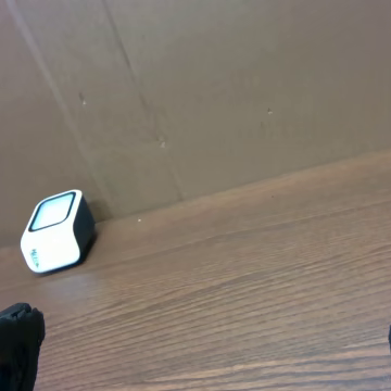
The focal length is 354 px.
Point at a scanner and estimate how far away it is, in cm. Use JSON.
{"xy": [56, 231], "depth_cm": 54.3}
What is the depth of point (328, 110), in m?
0.577
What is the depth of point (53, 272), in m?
0.566
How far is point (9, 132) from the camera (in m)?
0.633
